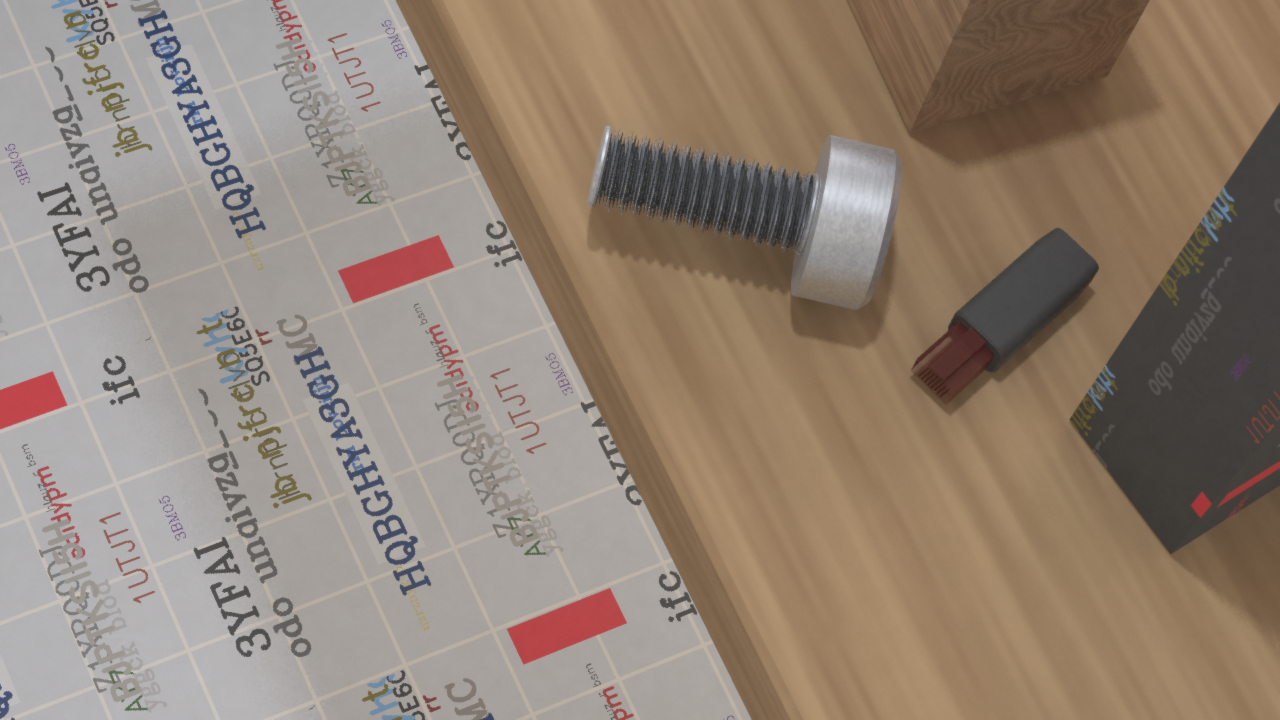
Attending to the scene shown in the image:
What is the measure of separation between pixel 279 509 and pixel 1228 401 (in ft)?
3.171

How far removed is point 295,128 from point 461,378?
0.167m

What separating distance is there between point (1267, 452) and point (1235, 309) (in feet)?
0.153

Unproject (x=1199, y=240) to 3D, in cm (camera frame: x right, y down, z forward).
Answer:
(11.5, -2.5, 65.3)

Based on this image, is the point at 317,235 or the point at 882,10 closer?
the point at 882,10

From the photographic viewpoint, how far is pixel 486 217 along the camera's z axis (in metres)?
1.675

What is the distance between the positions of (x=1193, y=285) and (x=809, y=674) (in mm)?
123

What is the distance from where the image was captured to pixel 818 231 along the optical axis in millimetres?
714

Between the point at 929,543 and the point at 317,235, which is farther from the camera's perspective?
the point at 317,235

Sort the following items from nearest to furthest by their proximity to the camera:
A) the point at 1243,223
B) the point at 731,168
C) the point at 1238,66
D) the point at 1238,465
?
the point at 1243,223
the point at 1238,465
the point at 731,168
the point at 1238,66

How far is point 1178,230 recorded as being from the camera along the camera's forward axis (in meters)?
0.767

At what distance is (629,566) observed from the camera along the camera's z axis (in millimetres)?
1603

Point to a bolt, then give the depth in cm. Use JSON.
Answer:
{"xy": [771, 205], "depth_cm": 72.4}

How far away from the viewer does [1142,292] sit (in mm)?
758

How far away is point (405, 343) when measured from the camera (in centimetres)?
163.7

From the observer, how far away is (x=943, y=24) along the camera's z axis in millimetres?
728

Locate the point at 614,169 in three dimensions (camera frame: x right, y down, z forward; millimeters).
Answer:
(-6, -43, 722)

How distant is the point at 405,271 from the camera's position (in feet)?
5.428
